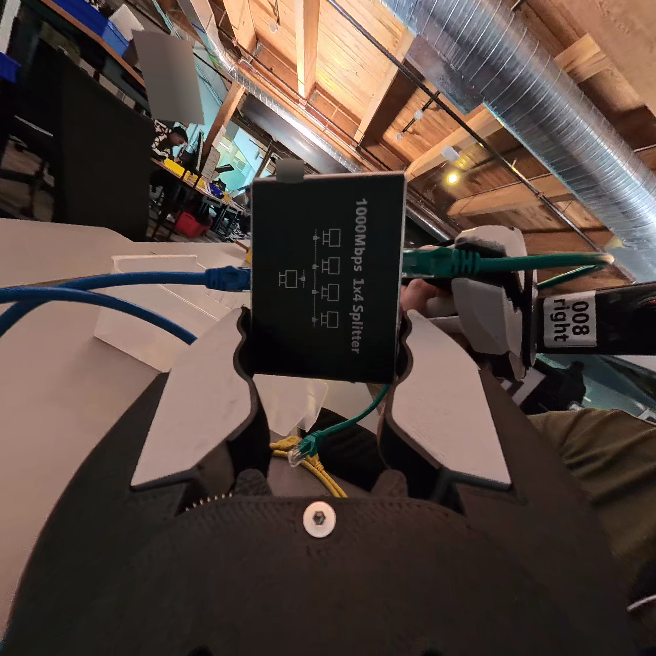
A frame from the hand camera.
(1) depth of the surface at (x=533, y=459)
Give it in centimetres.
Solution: approx. 6.3 cm
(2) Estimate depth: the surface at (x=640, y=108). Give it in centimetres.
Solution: approx. 237.3 cm
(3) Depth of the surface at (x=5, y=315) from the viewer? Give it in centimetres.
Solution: approx. 11.0 cm
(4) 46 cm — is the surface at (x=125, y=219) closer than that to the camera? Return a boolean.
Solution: false
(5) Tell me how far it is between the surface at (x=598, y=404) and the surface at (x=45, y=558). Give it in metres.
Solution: approx. 6.549 m
